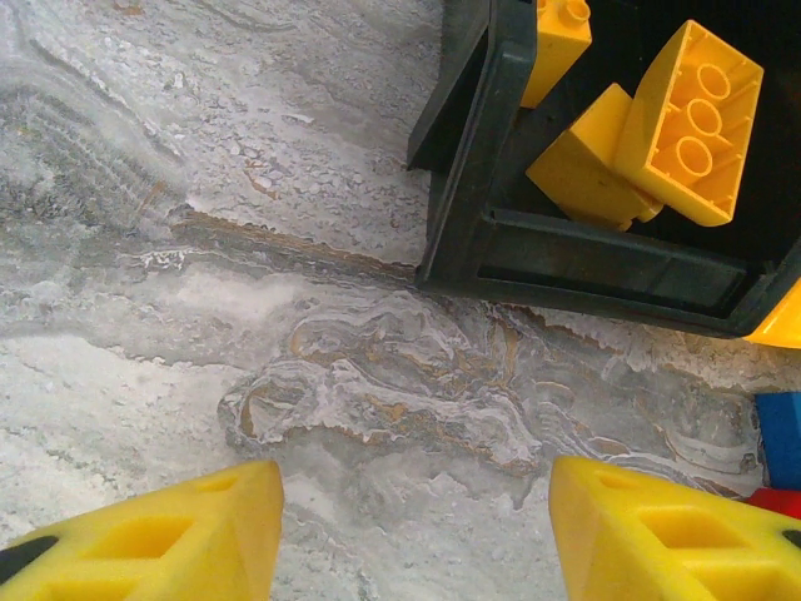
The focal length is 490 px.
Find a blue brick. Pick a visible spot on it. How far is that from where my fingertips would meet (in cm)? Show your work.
Where the fingertips would meet: pixel (413, 486), depth ≈ 9.3 cm
Blue brick: pixel (780, 410), depth ≈ 19.3 cm
Forward = object depth - fingertip depth = 19.3 - 9.3 = 10.0 cm
Right of the fingertips ≈ 14.7 cm
Down from the fingertips ≈ 0.8 cm
Straight-line distance = √(forward² + right² + down²) = √(10.0² + 14.7² + 0.8²) = 17.8 cm
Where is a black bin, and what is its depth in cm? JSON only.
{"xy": [502, 244], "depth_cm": 13.7}
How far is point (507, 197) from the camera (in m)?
0.19
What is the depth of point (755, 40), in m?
0.17
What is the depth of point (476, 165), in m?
0.12
